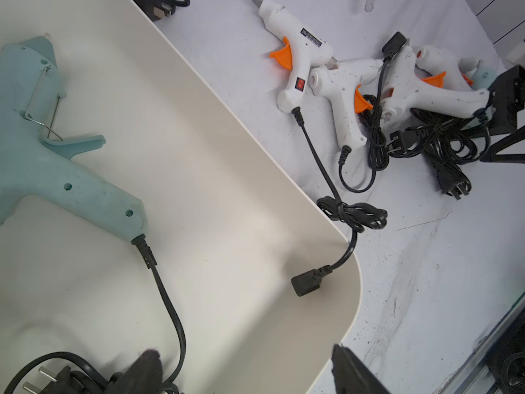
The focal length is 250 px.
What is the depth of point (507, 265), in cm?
34.5
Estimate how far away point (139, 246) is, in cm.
20.8
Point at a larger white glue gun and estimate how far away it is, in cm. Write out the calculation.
Pixel: (305, 52)
Edges: (270, 55), (324, 41)
Span in pixels = √((324 - 270)² + (55 - 41)²) = 56 px
Real span ≈ 6.5 cm
Distance = focal length × real span / span in pixels = 250 × 6.5 / 56 = 29.0 cm
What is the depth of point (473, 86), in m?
0.35
